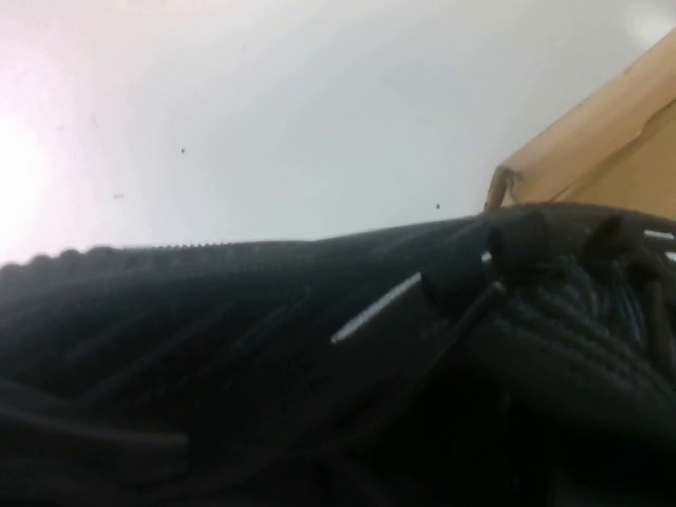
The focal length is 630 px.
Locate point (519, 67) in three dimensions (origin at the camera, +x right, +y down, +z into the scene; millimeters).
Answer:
(118, -121, 399)

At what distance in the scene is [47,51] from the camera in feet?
1.481

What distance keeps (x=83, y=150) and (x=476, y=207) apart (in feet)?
0.867

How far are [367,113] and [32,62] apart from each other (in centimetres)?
24.2

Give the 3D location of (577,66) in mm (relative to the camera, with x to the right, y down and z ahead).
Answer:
(152, -119, 392)

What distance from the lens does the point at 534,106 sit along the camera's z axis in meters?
0.390

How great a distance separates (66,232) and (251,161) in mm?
131

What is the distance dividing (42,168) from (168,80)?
0.104m

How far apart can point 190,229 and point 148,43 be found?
0.463 ft

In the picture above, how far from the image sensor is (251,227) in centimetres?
40.5

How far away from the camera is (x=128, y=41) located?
448 millimetres

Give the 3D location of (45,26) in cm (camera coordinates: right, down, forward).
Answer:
(-20.1, -16.6, 45.5)

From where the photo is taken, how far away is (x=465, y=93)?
0.401m

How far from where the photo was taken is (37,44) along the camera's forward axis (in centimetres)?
45.4

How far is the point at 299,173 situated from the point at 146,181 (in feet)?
0.344

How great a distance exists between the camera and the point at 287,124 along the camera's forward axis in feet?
1.375

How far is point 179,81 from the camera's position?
0.441m

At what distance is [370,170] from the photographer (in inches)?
15.74
